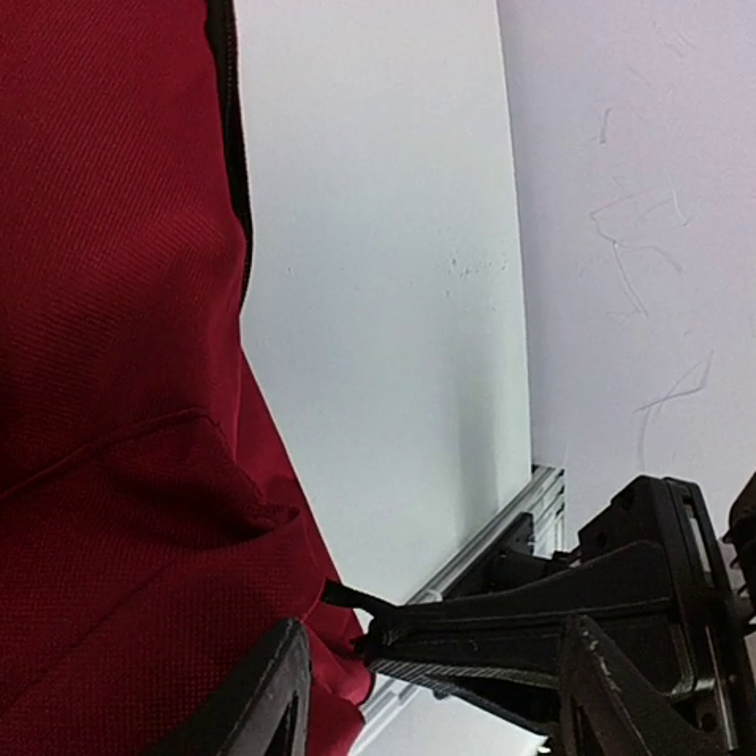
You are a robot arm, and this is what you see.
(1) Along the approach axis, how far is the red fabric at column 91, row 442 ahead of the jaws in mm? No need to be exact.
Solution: 22
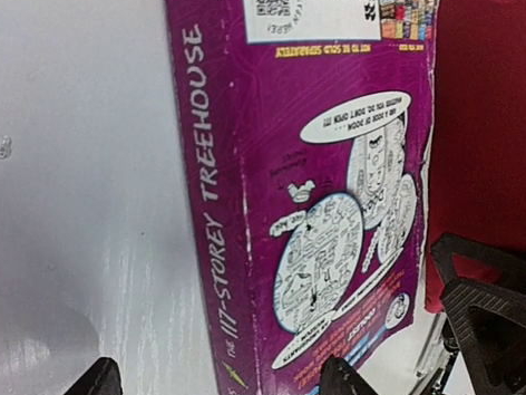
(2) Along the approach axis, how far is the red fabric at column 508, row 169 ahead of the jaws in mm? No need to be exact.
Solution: 111
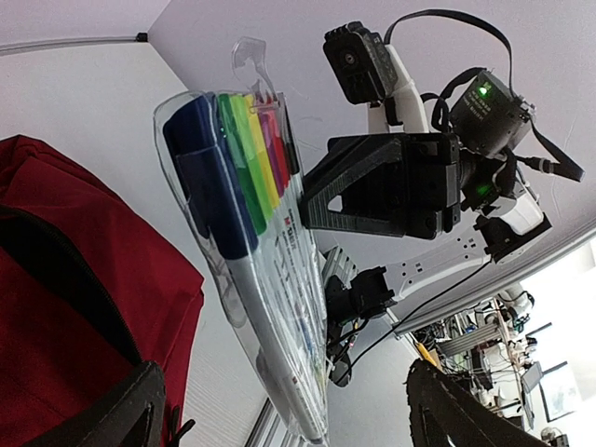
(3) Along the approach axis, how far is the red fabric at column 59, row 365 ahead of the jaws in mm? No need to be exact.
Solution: 33
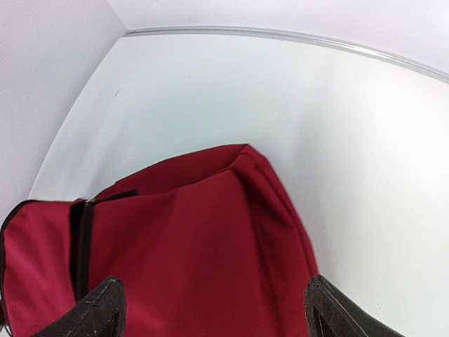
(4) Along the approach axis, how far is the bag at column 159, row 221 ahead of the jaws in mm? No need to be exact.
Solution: 109
